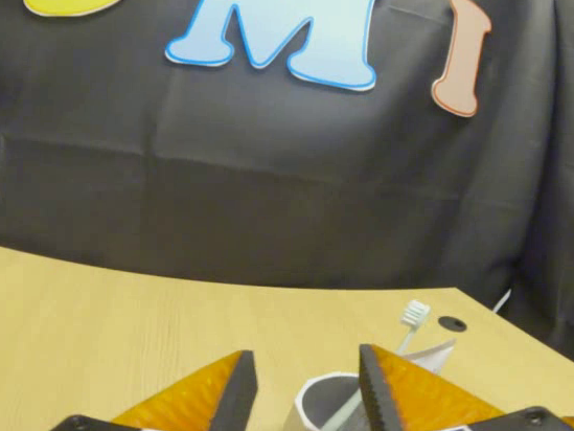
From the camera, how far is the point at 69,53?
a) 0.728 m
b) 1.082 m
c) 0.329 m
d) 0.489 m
d
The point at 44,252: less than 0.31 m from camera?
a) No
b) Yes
a
